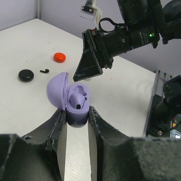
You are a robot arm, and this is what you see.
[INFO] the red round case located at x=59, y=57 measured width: 4.9 centimeters
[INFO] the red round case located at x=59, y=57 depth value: 58.5 centimeters
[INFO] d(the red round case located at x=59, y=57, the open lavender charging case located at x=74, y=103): 48.7 centimeters
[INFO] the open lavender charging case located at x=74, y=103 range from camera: 12.7 centimeters
